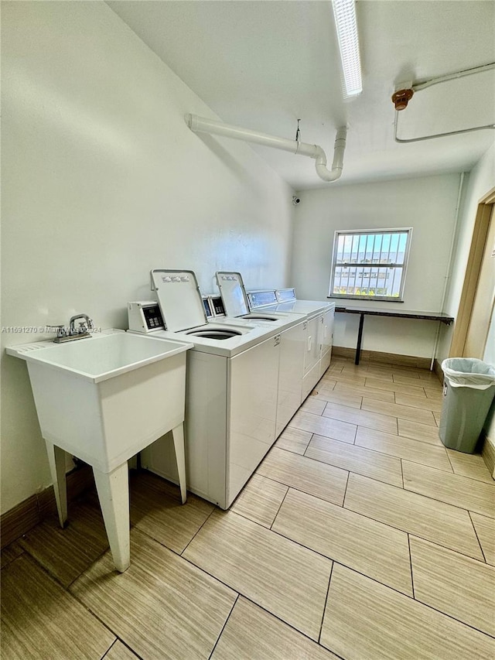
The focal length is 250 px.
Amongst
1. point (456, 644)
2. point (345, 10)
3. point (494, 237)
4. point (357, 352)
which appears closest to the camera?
point (456, 644)

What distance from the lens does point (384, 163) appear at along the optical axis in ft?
9.95

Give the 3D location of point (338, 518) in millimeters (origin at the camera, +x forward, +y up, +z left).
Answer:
(1336, -1007, -485)

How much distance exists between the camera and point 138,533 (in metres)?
1.23

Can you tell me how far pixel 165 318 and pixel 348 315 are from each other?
329cm

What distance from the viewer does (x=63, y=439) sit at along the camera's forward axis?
1060mm

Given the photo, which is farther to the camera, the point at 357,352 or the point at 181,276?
the point at 357,352

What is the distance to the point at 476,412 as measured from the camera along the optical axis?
1.83 m

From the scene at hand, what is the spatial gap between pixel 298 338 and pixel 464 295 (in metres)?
2.17

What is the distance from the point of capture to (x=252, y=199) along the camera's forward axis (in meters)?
2.90

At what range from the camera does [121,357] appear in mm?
1466

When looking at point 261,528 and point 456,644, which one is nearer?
point 456,644

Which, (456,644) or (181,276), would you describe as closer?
(456,644)

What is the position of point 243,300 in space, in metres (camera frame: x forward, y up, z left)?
(2.49, 0.29, 0.04)

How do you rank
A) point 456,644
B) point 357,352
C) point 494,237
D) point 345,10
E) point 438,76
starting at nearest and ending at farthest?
point 456,644 → point 345,10 → point 438,76 → point 494,237 → point 357,352

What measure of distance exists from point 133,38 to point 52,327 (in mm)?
1750

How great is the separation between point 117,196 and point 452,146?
3.27 m

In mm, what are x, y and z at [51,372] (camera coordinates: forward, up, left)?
(980, -166, 767)

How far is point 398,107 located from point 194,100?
1.54m

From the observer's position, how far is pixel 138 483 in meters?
1.55

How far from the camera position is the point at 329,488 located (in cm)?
153

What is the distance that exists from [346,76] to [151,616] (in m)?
3.00

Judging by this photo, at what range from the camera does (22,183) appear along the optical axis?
3.55 feet
